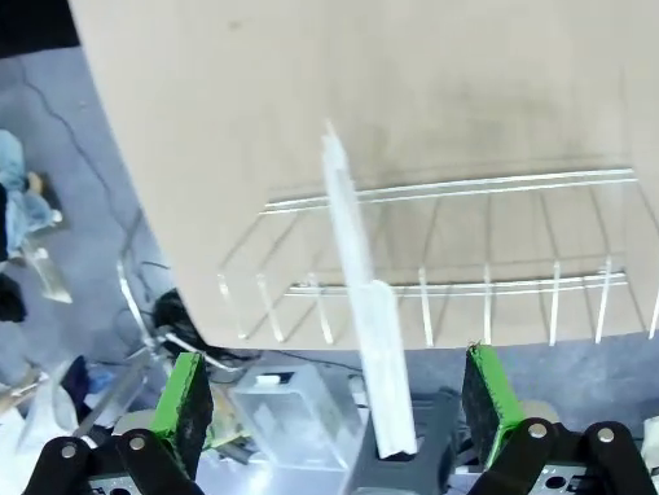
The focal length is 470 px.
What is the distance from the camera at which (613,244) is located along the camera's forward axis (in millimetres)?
323

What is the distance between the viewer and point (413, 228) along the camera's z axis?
0.372 meters

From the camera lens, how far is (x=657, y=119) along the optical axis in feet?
0.868

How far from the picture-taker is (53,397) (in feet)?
6.373

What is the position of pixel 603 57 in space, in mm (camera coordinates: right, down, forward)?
(185, -124, 258)

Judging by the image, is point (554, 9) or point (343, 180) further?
point (554, 9)

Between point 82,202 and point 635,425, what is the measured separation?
93.77 inches

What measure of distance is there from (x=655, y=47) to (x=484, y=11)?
0.123 m

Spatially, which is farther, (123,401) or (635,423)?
(123,401)

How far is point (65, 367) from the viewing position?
216.4 centimetres

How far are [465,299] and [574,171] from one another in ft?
0.468

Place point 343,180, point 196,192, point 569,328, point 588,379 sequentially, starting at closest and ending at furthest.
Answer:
1. point 343,180
2. point 569,328
3. point 196,192
4. point 588,379

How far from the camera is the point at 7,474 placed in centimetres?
190.1

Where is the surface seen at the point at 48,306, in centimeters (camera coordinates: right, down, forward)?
(-150.8, 33.2, 220.4)

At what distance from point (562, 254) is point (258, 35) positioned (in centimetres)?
29.1

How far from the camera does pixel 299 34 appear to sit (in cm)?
31.7

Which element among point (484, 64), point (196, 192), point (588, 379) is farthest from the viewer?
point (588, 379)

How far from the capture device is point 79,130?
1.529 metres

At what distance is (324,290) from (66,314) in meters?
2.225

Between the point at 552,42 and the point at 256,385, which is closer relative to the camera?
the point at 552,42

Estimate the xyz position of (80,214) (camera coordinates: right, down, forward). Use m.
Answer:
(-1.021, -0.128, 1.743)

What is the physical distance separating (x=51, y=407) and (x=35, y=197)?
1004 mm

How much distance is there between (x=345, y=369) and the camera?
1.853m
